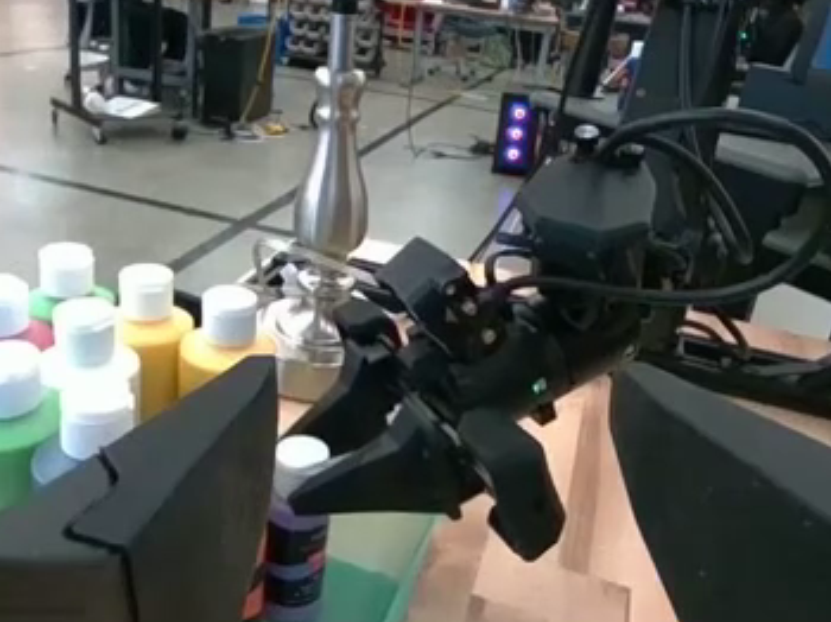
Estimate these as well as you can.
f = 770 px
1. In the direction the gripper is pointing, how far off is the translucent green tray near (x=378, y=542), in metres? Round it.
0.28m
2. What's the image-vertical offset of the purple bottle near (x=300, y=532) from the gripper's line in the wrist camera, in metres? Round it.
0.20m down
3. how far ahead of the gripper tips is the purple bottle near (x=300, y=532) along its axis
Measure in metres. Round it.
0.21m
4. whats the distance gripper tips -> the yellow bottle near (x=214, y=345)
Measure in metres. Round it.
0.29m
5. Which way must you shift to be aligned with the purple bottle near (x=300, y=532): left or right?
Left
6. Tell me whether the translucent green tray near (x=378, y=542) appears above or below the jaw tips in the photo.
Below
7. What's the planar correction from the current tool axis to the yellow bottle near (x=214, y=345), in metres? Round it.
0.09m to the left, 0.12m down
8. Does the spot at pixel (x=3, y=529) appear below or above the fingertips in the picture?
Below
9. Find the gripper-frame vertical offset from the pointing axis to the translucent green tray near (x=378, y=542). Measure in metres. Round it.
0.27m down
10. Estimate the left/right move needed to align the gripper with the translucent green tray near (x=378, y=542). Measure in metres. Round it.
0.01m to the left
